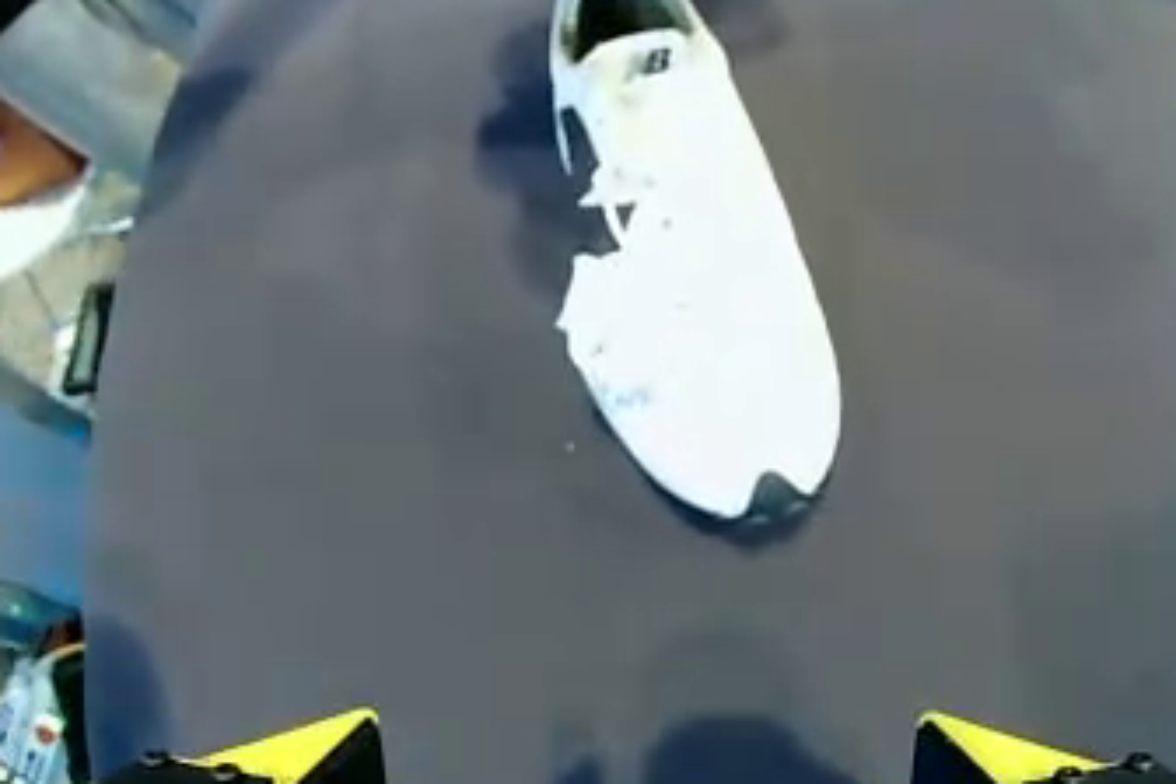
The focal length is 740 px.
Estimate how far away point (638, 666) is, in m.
0.308
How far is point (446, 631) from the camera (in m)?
0.321
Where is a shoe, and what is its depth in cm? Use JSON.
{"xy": [691, 316], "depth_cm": 27.3}
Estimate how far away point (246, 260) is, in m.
0.397
